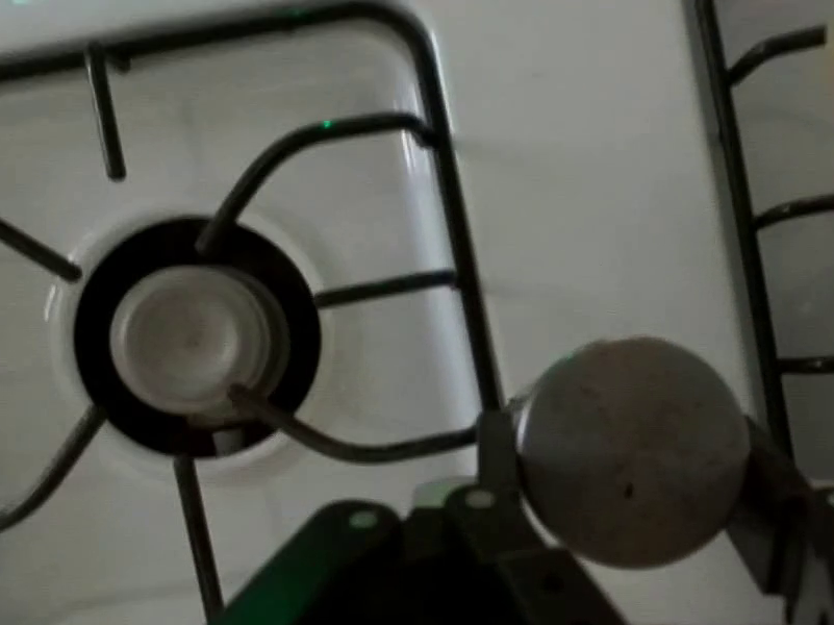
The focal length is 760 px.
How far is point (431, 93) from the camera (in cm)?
29.4
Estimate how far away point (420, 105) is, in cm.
30.3
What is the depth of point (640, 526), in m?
0.14
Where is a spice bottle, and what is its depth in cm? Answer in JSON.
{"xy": [633, 448], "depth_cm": 14.0}
